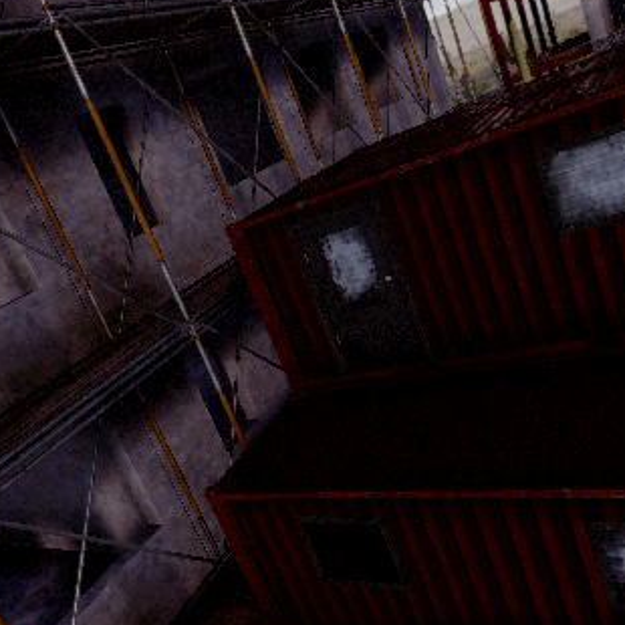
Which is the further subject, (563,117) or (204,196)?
(204,196)

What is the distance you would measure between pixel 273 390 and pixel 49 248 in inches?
213

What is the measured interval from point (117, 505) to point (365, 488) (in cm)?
564

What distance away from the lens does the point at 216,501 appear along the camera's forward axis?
752cm

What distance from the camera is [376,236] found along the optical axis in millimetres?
8139

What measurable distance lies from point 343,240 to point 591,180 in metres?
2.71

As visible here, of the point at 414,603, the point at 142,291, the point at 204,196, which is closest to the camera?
the point at 414,603

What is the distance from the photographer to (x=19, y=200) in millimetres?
8332

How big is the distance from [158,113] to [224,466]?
623cm

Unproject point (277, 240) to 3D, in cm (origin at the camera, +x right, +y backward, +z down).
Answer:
(-54, -873, -93)

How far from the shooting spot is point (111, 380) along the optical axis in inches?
272

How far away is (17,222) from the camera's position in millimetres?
8232

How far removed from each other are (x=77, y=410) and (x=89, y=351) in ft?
8.05

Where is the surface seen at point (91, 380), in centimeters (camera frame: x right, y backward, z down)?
(-267, -737, 82)

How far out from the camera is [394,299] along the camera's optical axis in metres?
8.38

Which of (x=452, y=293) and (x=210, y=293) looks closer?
(x=452, y=293)

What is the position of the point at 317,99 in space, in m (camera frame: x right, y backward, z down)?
(-0.04, -18.92, -5.93)

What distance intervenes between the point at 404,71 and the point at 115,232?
14773 mm

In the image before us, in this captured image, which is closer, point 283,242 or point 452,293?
point 452,293

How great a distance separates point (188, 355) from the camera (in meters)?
22.1

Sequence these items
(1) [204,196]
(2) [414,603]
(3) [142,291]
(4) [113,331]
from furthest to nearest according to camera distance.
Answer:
1. (1) [204,196]
2. (3) [142,291]
3. (4) [113,331]
4. (2) [414,603]

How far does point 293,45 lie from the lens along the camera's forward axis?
15.8 meters

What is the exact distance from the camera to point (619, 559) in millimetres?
5671
